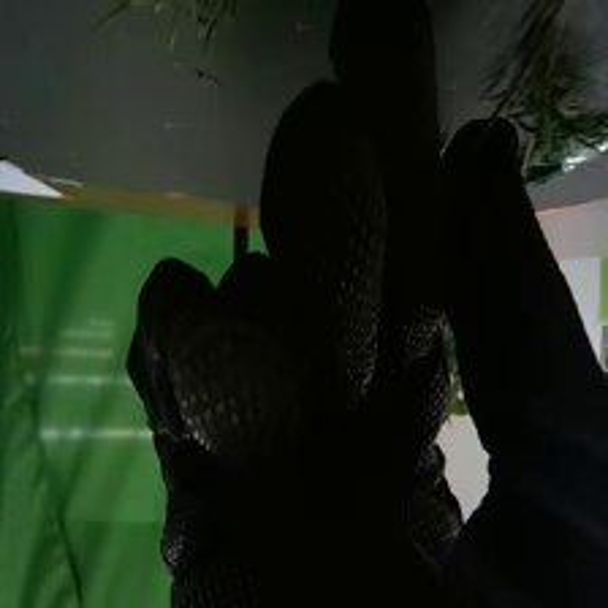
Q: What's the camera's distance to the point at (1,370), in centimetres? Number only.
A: 114.0
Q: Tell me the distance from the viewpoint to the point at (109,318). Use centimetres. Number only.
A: 123.1
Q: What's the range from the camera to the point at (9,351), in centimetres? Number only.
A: 114.9
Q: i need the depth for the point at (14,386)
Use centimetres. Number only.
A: 115.8
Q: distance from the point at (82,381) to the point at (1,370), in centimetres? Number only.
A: 26.0
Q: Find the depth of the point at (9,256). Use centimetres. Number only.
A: 113.5
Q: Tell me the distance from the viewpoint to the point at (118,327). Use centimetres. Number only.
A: 123.8
